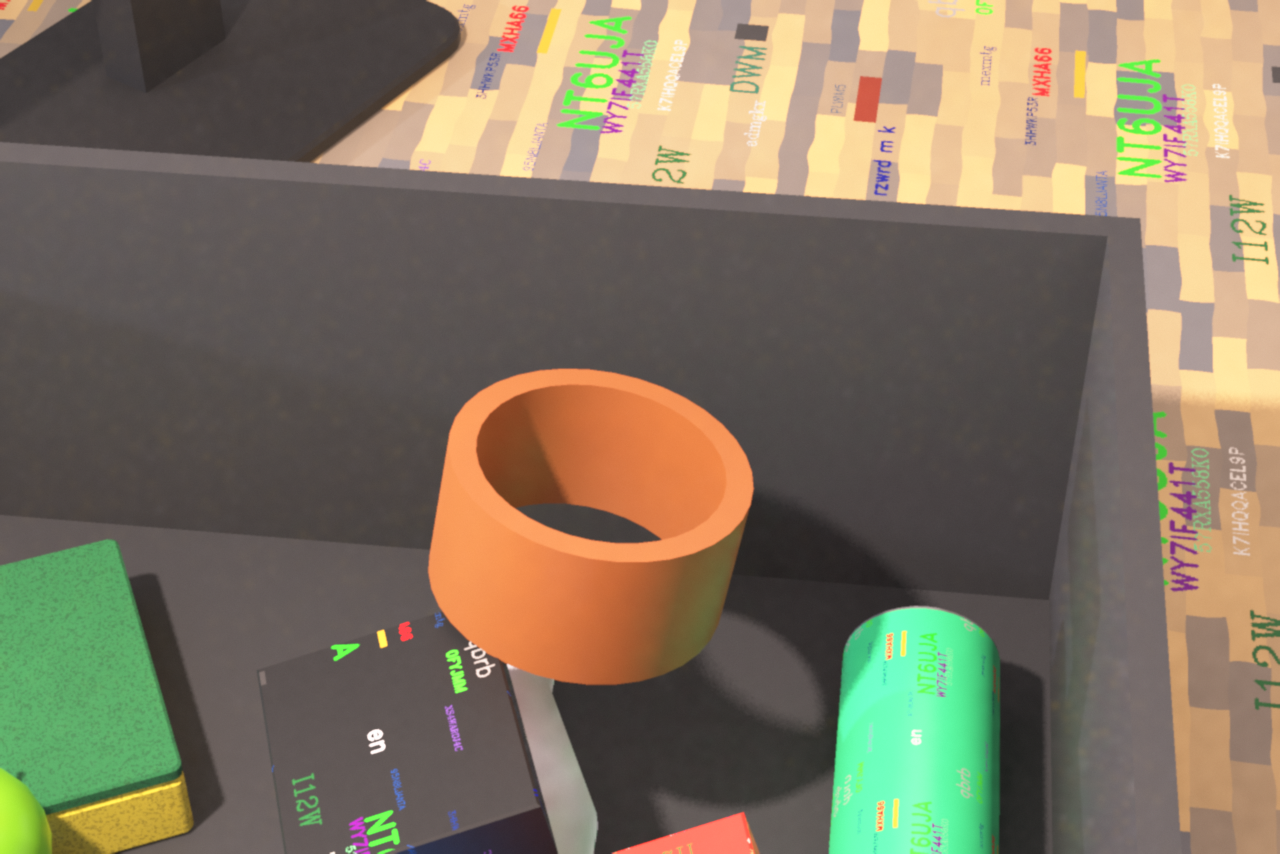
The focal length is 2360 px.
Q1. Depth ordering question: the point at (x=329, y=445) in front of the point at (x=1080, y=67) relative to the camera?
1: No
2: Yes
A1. 2

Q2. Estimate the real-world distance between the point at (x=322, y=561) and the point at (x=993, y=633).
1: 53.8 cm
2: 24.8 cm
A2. 2

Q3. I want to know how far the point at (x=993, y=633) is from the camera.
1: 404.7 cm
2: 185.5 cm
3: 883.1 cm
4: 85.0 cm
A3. 4

